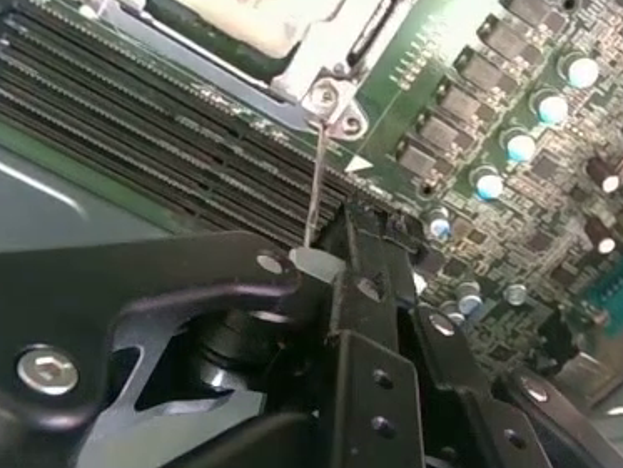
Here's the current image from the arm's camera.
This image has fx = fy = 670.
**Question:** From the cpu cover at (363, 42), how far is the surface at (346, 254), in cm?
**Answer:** 7.4

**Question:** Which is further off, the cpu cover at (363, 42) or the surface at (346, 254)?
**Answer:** cpu cover at (363, 42)

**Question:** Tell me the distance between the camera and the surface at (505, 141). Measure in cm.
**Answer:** 19.8

